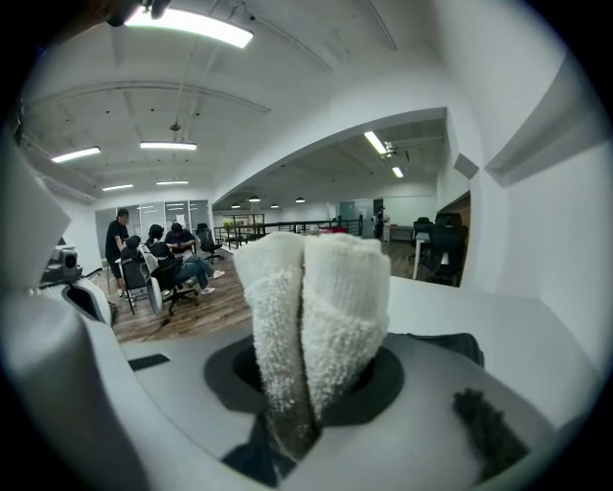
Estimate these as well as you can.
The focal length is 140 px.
Prompt: i need the depth for the spot at pixel (296, 140)
I need it in m. Round it. Digits only.
Response: 2.0

Prompt: i need the depth for the spot at pixel (282, 130)
I need it in m. Round it. Digits only.
Response: 2.2

Prompt: i need the depth for the spot at pixel (212, 133)
I need it in m. Round it. Digits only.
Response: 2.9

Prompt: i need the depth for the spot at pixel (285, 128)
I need it in m. Round it. Digits only.
Response: 2.1

Prompt: i need the depth for the spot at pixel (247, 317)
I need it in m. Round it. Digits only.
Response: 1.5

Prompt: i need the depth for the spot at pixel (208, 243)
I need it in m. Round it. Digits only.
Response: 3.8

Prompt: Camera-to-spot at pixel (263, 201) range? I need it in m. Round it. Digits only.
Response: 5.6

Prompt: dist the spot at pixel (247, 317) to the spot at pixel (212, 133)? I need it in m. Round it. Digits only.
Response: 4.6

